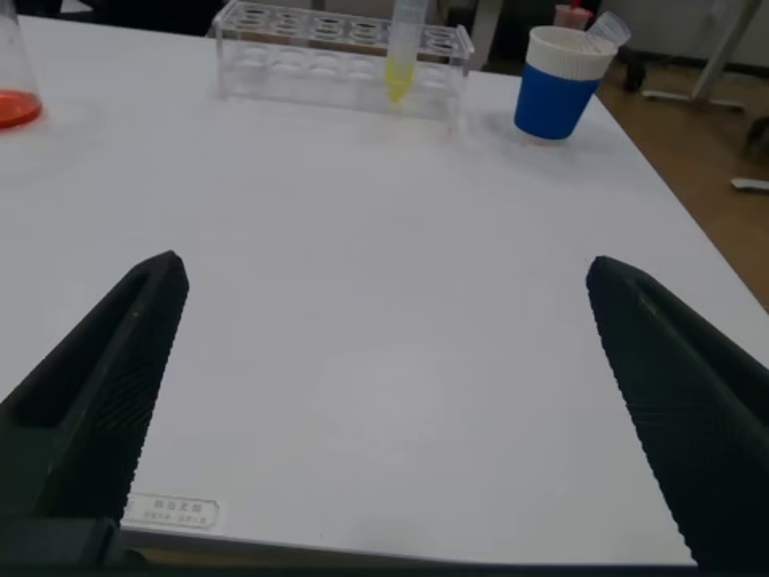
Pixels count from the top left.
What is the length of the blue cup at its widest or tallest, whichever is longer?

4.1 inches

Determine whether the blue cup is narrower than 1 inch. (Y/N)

N

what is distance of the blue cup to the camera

17.5 inches

